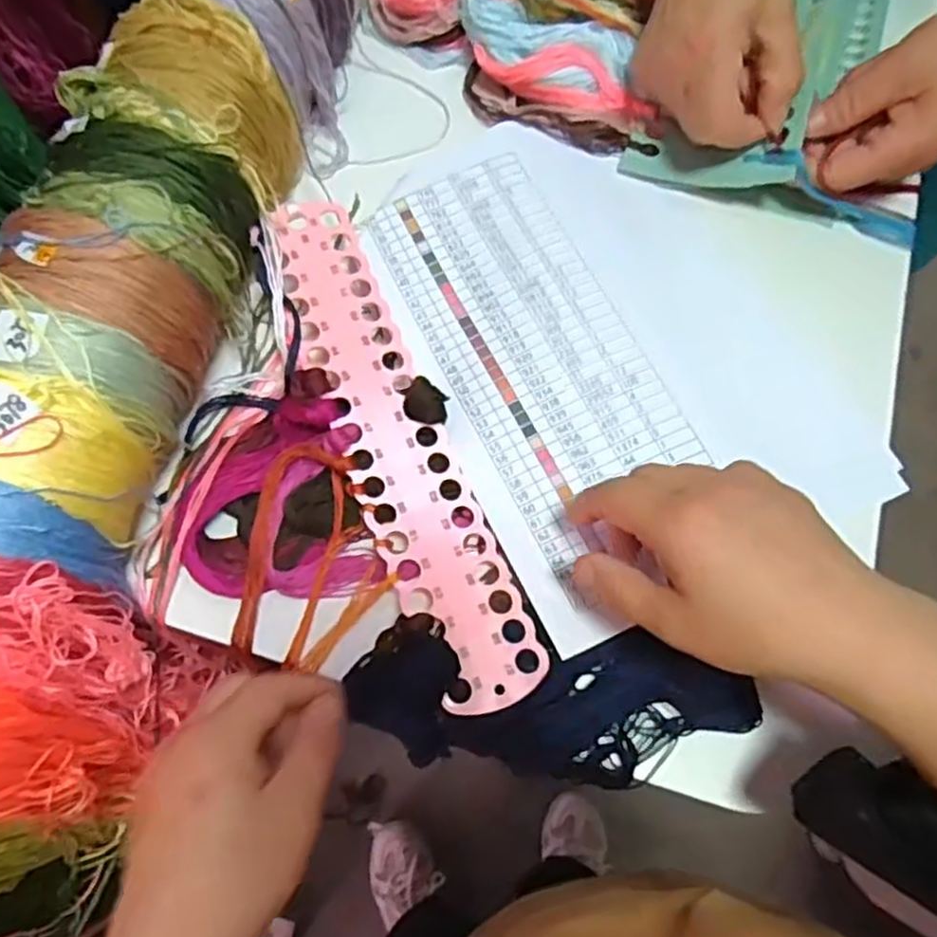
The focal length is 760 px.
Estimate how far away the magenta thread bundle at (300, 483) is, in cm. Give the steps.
Opposite edges: (291, 397), (292, 597)
Physical size ≈ 10.4 cm
Size in pixels = √((292 - 291)² + (597 - 397)²) = 200 px
Distance = focal length · physical size / size in pixels = 760 · 10.4 / 200 = 39.5 cm
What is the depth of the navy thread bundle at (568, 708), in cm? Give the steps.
Opposite edges: (344, 690), (762, 719)
Physical size ≈ 20.2 cm
Size in pixels = √((762 - 344)² + (719 - 690)²) = 419 px
Distance = focal length · physical size / size in pixels = 760 · 20.2 / 419 = 36.6 cm
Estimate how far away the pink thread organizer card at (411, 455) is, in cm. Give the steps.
Opposite edges: (284, 207), (510, 704)
Physical size ≈ 28.5 cm
Size in pixels = √((510 - 284)² + (704 - 207)²) = 546 px
Distance = focal length · physical size / size in pixels = 760 · 28.5 / 546 = 39.7 cm
